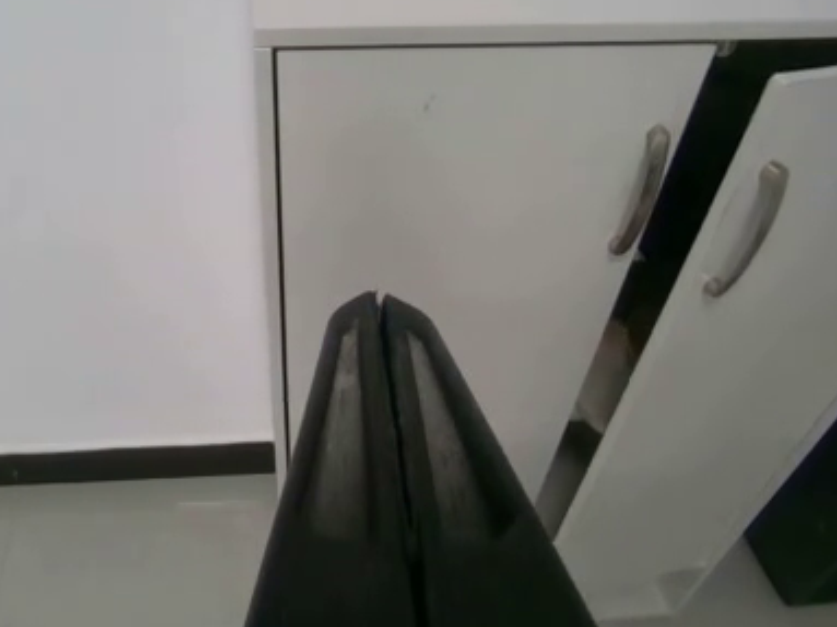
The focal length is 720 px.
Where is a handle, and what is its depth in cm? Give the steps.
Position in the image: (656, 140)
Endpoints: (621, 255), (665, 127)
Apparent size = sqrt((665 - 621)**2 + (255 - 127)**2) = 135 px
Real size ~ 8.9 cm
Distance = focal length * real size / apparent size = 720 * 8.9 / 135 = 47.5 cm
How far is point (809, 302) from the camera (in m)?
0.56
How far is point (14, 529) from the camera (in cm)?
106.3
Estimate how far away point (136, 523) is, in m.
1.07
